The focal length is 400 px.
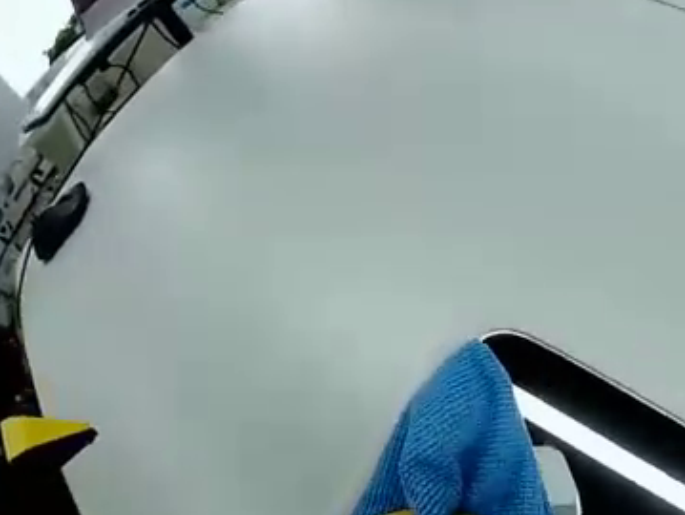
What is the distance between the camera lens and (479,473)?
0.093 meters

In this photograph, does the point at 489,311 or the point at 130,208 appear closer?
the point at 489,311

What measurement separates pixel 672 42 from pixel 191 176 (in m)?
0.388

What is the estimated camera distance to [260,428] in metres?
0.165

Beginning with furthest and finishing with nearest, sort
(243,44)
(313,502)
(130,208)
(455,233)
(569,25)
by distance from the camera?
1. (243,44)
2. (130,208)
3. (569,25)
4. (455,233)
5. (313,502)

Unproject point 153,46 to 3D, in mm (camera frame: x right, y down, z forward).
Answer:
(-465, -519, 793)

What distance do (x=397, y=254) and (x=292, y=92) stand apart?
0.191 meters

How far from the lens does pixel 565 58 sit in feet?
0.715

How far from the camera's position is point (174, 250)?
257 mm

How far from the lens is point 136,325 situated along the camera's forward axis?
24.0 centimetres

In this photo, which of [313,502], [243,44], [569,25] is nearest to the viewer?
[313,502]

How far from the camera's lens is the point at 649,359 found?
113mm

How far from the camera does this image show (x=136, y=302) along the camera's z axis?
9.89 inches

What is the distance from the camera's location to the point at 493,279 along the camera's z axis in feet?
0.516

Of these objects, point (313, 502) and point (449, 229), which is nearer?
point (313, 502)

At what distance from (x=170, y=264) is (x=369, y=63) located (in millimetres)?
202

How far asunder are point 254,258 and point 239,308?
0.096 ft

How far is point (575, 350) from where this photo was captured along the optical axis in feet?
0.418

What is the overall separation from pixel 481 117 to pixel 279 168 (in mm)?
126

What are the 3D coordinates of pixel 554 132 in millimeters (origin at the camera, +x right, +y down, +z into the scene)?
(108, -72, 186)

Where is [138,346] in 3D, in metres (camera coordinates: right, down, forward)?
(-0.132, 0.050, 0.229)

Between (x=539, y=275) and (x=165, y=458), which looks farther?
(x=165, y=458)

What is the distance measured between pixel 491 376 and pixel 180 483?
161 millimetres
